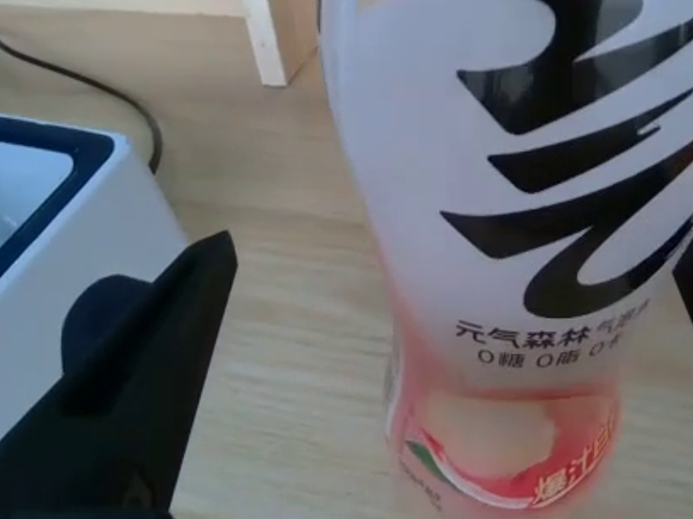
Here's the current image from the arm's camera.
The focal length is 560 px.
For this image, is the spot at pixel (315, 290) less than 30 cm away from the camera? Yes.
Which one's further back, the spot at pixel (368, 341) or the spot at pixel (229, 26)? The spot at pixel (229, 26).
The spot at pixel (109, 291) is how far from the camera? 20.9 cm.
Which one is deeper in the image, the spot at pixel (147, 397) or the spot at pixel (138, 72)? The spot at pixel (138, 72).
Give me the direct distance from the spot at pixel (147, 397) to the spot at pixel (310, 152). 21.8 cm.
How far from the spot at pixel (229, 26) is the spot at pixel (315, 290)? 25.8 cm.
